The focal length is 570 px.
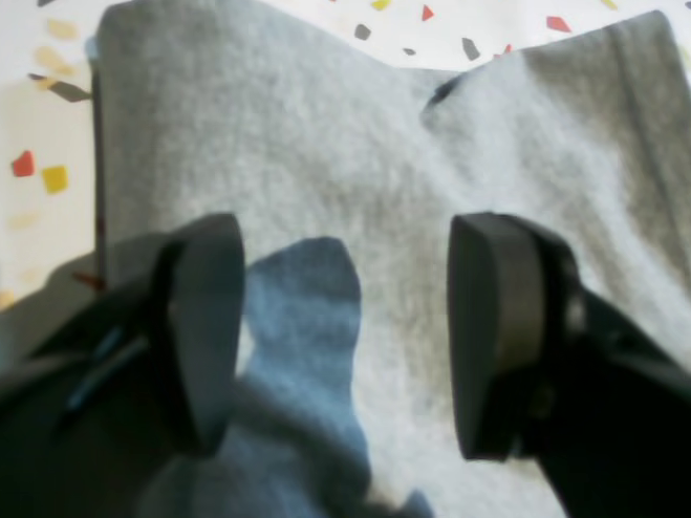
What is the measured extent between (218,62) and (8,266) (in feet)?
0.257

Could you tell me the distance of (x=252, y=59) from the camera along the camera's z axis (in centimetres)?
16.0

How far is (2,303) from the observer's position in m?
0.151

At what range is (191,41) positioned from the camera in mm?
160

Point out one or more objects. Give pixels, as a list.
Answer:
- shirt (328, 121)

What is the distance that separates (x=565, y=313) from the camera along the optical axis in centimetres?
8.0

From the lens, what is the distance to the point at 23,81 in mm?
171

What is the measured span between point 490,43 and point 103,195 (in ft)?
0.534

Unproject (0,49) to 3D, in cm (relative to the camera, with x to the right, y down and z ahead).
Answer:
(-10.0, -6.1, 17.2)

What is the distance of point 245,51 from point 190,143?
0.031 m

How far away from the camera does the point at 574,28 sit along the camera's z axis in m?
0.260

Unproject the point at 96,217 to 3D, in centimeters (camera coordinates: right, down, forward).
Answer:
(-7.1, -1.1, 16.5)

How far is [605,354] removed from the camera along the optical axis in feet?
0.244

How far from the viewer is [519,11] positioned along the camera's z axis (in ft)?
0.817
